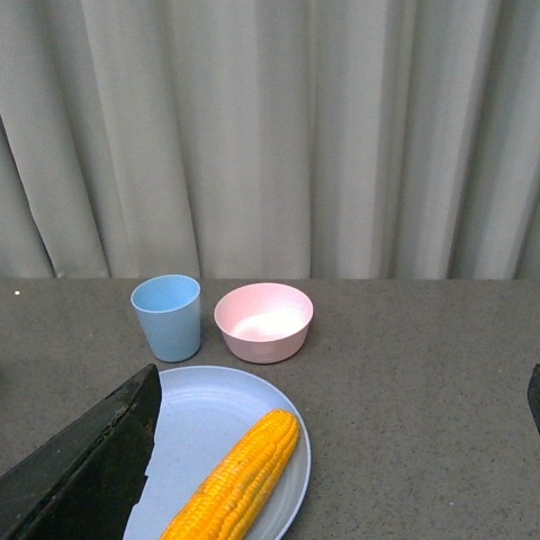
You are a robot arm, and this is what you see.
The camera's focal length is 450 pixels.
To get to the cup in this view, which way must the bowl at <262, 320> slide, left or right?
left

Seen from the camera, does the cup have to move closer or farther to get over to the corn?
closer

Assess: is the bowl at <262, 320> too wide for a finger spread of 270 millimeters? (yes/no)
no

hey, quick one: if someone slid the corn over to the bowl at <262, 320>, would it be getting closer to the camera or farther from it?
farther

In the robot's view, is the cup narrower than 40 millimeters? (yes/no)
no

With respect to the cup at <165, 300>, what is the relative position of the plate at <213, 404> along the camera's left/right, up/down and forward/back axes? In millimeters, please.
75 millimeters to the right, then 104 millimeters down, then 87 millimeters back

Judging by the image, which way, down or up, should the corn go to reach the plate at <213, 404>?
up

